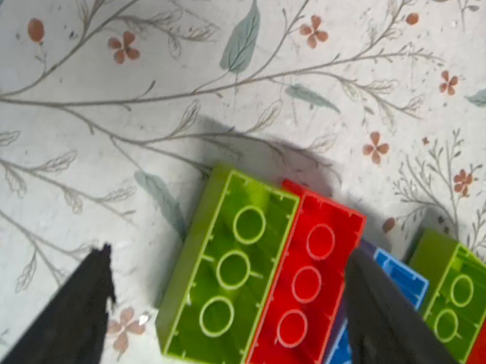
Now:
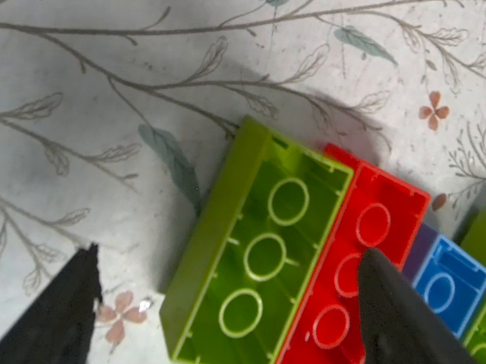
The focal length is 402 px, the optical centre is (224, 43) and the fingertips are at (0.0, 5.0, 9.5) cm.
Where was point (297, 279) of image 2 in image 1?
[260, 287]
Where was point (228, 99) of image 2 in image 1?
[203, 147]
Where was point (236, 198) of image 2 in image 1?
[207, 223]
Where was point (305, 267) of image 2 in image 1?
[266, 278]
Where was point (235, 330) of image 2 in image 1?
[213, 331]
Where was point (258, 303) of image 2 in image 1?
[230, 307]
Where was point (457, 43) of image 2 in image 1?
[389, 91]
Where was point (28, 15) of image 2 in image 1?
[52, 94]
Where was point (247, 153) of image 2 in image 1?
[215, 188]
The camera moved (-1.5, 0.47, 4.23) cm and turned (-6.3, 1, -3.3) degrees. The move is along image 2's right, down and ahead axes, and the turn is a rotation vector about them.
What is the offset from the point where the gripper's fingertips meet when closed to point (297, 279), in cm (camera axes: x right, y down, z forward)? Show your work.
Same point in image 1: (260, 287)
Lens distortion: small
Corrected for the turn = (260, 287) rotated by (6.3, -1, 3.3) degrees = (239, 231)
Parallax in x = 239 - 297 = -58 px
Pixels from centre = 239 - 224 = 15 px
Depth = (focal length * move right - pixels from centre * move ahead) / parallax = (402 * (-1.5) - 15 * 4.23) / (-58) = (-603 - 63.45) / (-58) = -666.45 / (-58) = 11.5 cm
Right of the camera: about 2.1 cm
Down from the camera: about 6.3 cm
Offset = (right, down, depth) - fingertips = (2.1, 6.3, 11.5) - (0.0, 5.0, 9.5) = (2.1, 1.3, 2.0) cm
Would the fingertips close on that exact spot? no
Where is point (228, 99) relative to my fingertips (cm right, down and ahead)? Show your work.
Same point in image 1: (203, 147)
Lens distortion: small
Corrected for the turn = (203, 147) rotated by (6.3, -1, 3.3) degrees = (192, 100)
Parallax in x = 192 - 228 = -36 px
Pixels from centre = 192 - 224 = -32 px
Depth = (focal length * move right - pixels from centre * move ahead) / parallax = (402 * (-1.5) - (-32) * 4.23) / (-36) = (-603 - (-135.36)) / (-36) = -467.64 / (-36) = 13.0 cm
Right of the camera = (x - centre x) * depth / focal length = (228 - 224) * 13.0 / 402 = 0.1 cm
Down from the camera = (y - centre y) * depth / focal length = (99 - 43) * 13.0 / 402 = 1.8 cm
Offset = (right, down, depth) - fingertips = (0.1, 1.8, 13.0) - (0.0, 5.0, 9.5) = (0.1, -3.2, 3.5) cm
Would the fingertips close on that exact spot? no
